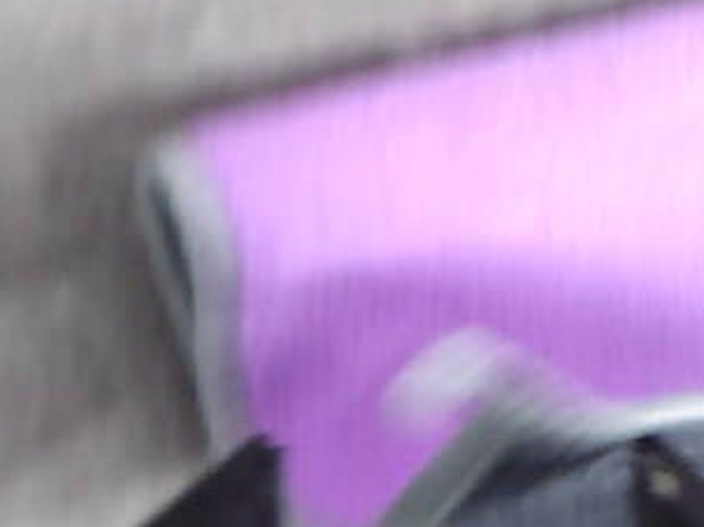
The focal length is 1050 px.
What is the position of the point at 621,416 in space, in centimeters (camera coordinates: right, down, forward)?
(4.6, 2.6, 17.7)

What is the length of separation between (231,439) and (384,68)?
0.064 meters

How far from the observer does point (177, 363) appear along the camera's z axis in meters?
0.160

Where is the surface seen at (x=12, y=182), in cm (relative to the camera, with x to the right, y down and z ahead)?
(-4.7, -1.1, 15.1)

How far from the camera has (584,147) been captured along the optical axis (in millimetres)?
173

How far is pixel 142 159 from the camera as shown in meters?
0.158

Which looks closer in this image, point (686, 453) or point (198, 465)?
point (198, 465)

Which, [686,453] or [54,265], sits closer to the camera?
[54,265]

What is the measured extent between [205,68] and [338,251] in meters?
0.035

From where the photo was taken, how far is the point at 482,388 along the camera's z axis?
0.540 feet

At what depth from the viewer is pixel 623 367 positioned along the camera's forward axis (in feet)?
0.593

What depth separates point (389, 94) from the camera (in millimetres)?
158

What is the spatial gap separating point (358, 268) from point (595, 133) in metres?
0.049

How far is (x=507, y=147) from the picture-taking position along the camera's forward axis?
16.6 centimetres

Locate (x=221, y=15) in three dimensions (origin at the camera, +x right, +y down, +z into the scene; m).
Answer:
(-0.020, -0.038, 0.161)

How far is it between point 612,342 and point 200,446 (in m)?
0.071

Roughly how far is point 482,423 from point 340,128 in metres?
0.051

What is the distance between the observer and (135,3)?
0.157m

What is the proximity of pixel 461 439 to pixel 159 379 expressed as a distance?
0.046 metres

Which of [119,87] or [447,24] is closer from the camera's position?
[119,87]

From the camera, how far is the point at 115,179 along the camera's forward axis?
0.513ft
